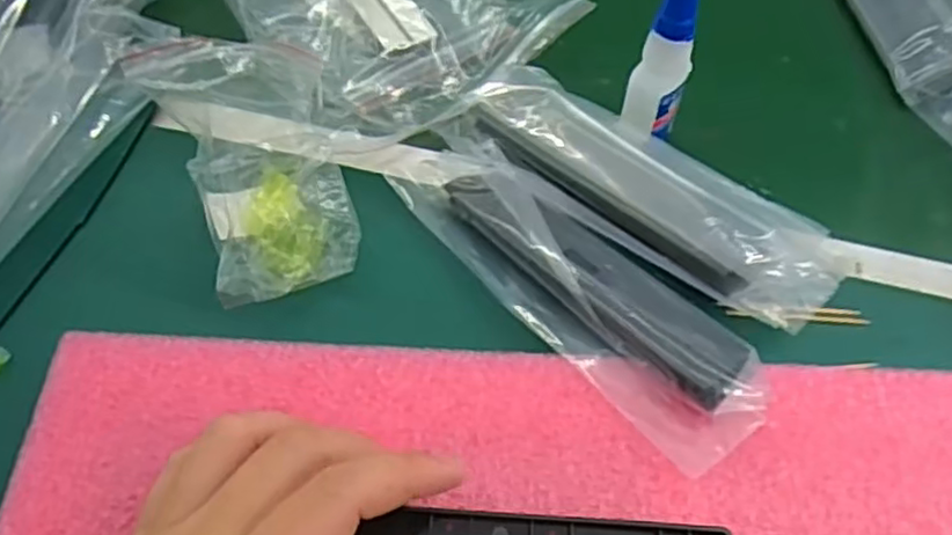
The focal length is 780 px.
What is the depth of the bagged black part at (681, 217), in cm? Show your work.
Opposite edges: (478, 101), (831, 297)
True span ≈ 19.2 cm
Apparent span = √((831 - 478)² + (297 - 101)²) = 404 px
Distance from the camera = focal length × true span / apparent span = 780 × 19.2 / 404 = 37.1 cm
